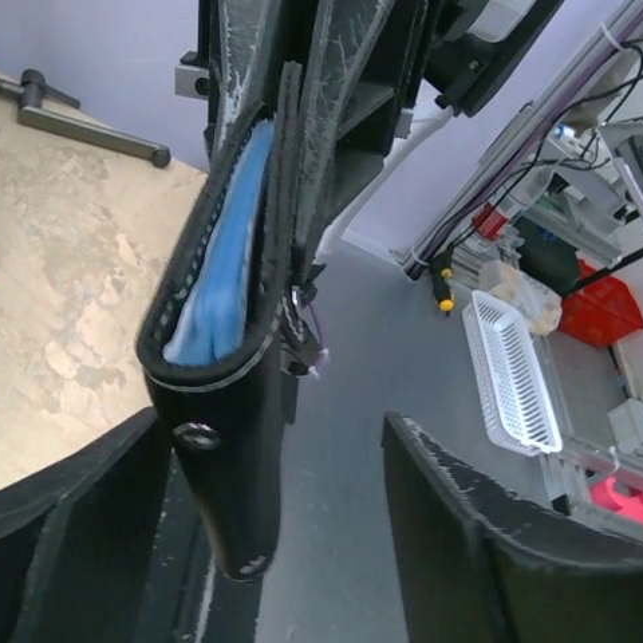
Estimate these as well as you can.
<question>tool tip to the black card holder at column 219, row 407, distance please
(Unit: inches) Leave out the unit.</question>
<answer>2.2</answer>
